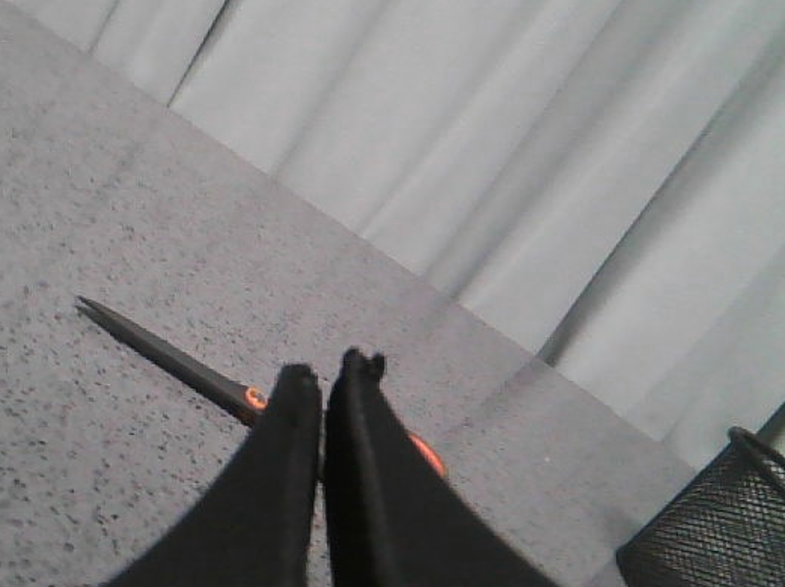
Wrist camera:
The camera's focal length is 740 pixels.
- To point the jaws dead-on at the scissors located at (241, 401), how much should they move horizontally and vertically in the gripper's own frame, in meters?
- left 0.032 meters, then down 0.107 meters
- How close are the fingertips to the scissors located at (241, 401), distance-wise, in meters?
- roughly 0.192 meters
